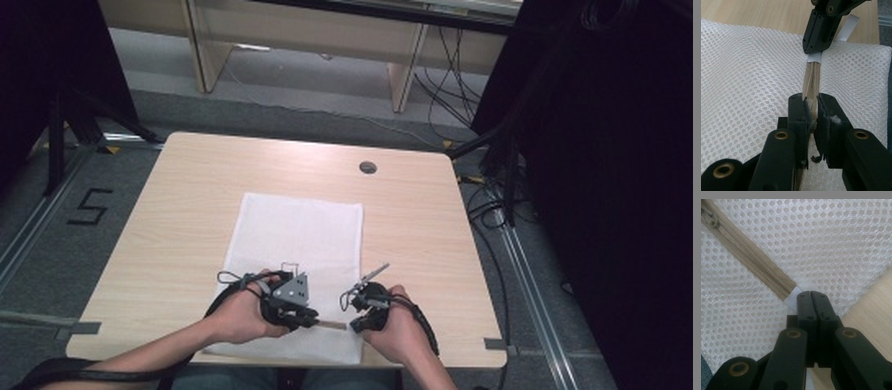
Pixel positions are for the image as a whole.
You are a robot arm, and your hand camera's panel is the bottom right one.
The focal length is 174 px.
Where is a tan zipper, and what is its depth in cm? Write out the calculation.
Pixel: (745, 255)
Edges: (733, 255), (748, 239)
Apparent size = sqrt((748 - 733)^2 + (255 - 239)^2) = 22 px
Real size ≈ 1.4 cm
Depth = focal length * real size / apparent size = 174 * 1.4 / 22 = 11.1 cm
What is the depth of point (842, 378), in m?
0.062
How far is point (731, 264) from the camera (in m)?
0.115
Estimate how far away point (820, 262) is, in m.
0.111
